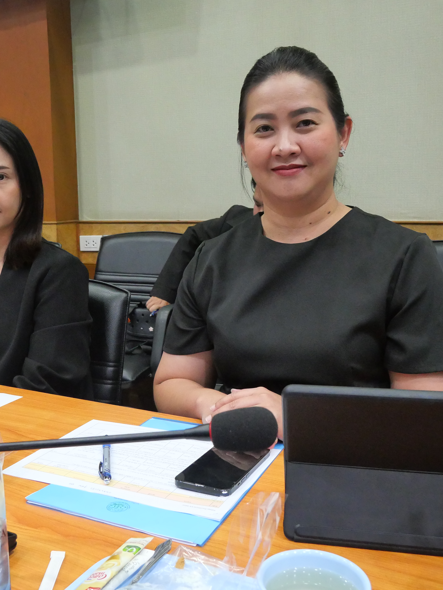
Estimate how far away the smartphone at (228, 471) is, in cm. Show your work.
Edges: (175, 484), (269, 450)
Real span across the line of sight ≈ 12.7 cm
Apparent span = √((269 − 175)² + (484 − 450)²) = 100 px
Focal length ≈ 590 px
Depth = focal length × real span / apparent span = 590 × 12.7 / 100 = 74.9 cm
